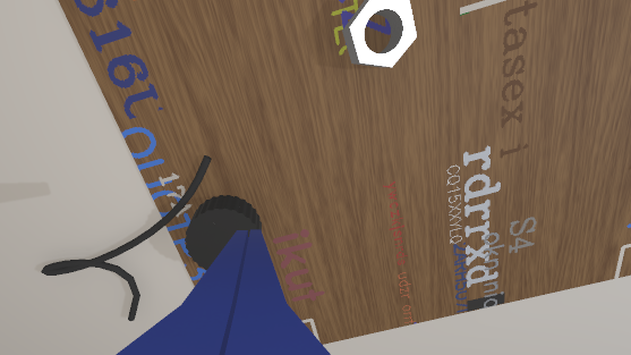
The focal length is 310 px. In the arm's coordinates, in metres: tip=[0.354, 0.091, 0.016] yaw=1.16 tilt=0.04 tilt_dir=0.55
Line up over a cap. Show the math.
Cap: at (218, 227)
Going straight down, the gripper lands at: (255, 166)
Offset right in the picture: about -0.025 m
Offset up in the picture: about -0.033 m
Picture right, in the arm's axes = (cos(yaw), sin(yaw)) = (cos(1.16), sin(1.16)) = (0.399, 0.917)
Picture up, in the arm's axes = (-sin(yaw), cos(yaw)) = (-0.917, 0.399)
Move = offset right * picture right + offset up * picture up = -0.025 * (0.399, 0.917) + (-0.033) * (-0.917, 0.399) = (0.020, -0.036) m
Target = tip + move = (0.354, 0.091) + (0.020, -0.036) = (0.374, 0.055) m
Length of the move = sqrt(0.020^2 + (-0.036)^2) = 0.041 m
Lined up before moving (within 0.02 m)? 0.041 >= 0.02, so no
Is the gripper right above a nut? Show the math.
Nut: at (398, 25)
Going straight down, the gripper lands at: (255, 166)
Offset right in the picture: about 0.080 m
Offset up in the picture: about 0.081 m
Picture right, in the arm's axes = (cos(yaw), sin(yaw)) = (cos(1.16), sin(1.16)) = (0.399, 0.917)
Picture up, in the arm's axes = (-sin(yaw), cos(yaw)) = (-0.917, 0.399)
Move = offset right * picture right + offset up * picture up = 0.080 * (0.399, 0.917) + 0.081 * (-0.917, 0.399) = (-0.042, 0.106) m
Target = tip + move = (0.354, 0.091) + (-0.042, 0.106) = (0.312, 0.197) m
Length of the move = sqrt((-0.042)^2 + 0.106^2) = 0.114 m
Lined up (within 0.02 m)? 0.114 >= 0.02, so no
